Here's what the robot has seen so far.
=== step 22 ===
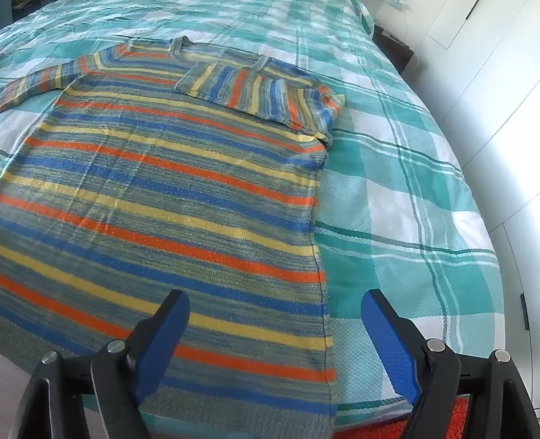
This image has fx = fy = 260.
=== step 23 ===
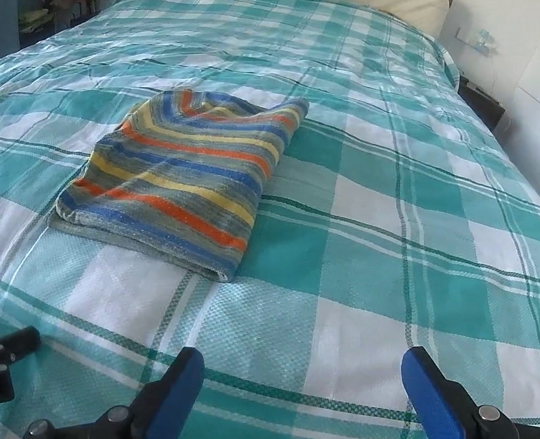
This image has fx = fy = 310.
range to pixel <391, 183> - 13.2 inches
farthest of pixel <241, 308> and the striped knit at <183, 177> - the striped knit at <183, 177>
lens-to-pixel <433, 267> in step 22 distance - 9.6 inches
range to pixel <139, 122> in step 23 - 12.5 inches
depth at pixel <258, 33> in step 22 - 19.8 inches
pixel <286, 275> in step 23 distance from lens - 8.6 inches
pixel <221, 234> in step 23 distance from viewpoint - 8.9 inches
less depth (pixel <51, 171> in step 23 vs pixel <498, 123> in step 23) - pixel <51, 171> in step 23
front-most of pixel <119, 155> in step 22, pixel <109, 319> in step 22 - pixel <109, 319> in step 22
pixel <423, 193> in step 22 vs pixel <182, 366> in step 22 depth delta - 6.7 inches
